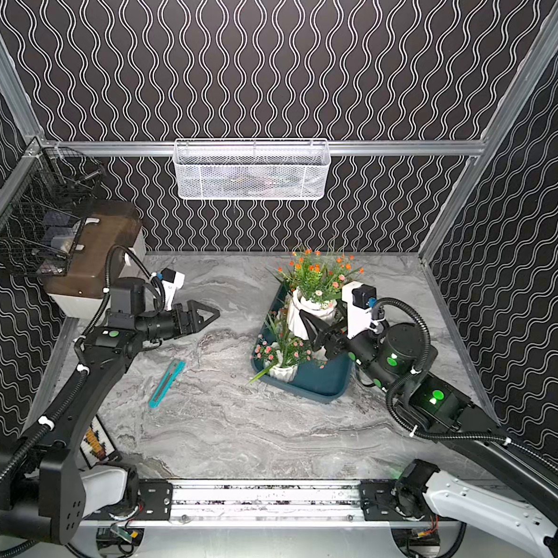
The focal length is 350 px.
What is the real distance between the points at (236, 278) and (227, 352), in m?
0.28
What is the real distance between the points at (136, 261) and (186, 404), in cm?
40.1
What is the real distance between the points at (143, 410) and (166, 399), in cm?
6.4
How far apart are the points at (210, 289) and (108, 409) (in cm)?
45.3
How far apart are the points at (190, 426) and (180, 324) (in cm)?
31.8
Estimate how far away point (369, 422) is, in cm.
86.9
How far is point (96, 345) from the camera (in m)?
0.57
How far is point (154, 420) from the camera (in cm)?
87.1
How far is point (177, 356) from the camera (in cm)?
97.9
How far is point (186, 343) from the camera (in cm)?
100.7
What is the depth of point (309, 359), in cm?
81.1
